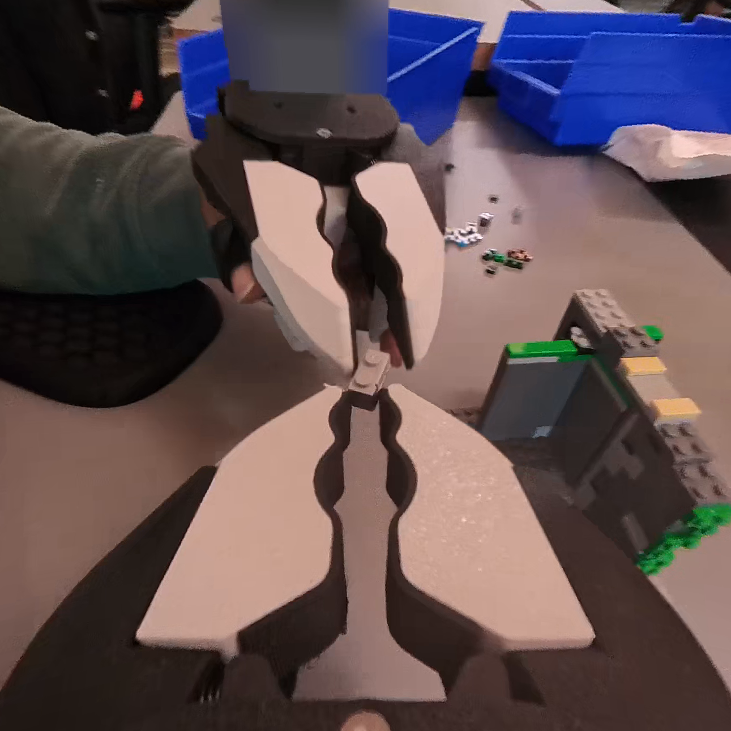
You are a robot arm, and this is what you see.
> what's the real distance the spot at pixel <106, 612> to the small light grey lego plate at pixel <369, 375>
[A] 1.0 inches
[B] 3.7 inches
[C] 1.9 inches
[D] 7.1 inches
[B]
> depth from camera for the small light grey lego plate at pixel <369, 375>
[A] 0.8 inches
[B] 1.6 inches
[C] 5.6 inches
[D] 3.0 inches
[C]
> What's the depth to the spot at pixel <140, 11>?
[A] 39.6 inches
[B] 73.9 inches
[C] 257.7 inches
[D] 138.0 inches
[A]
> From where this photo was taken, how far away is the spot at pixel <59, 342>?
[A] 5.4 inches
[B] 11.0 inches
[B]
> What distance is the spot at pixel <512, 247> from the camera at?
[A] 16.8 inches
[B] 10.4 inches
[C] 27.1 inches
[A]
> Need the closer of the spot at pixel <88, 248> and the spot at pixel <339, 229> to the camera.
[A] the spot at pixel <339, 229>
[B] the spot at pixel <88, 248>
[A]
> What distance is the spot at pixel <660, 19> from the camera at?
[A] 27.0 inches
[B] 19.2 inches
[A]
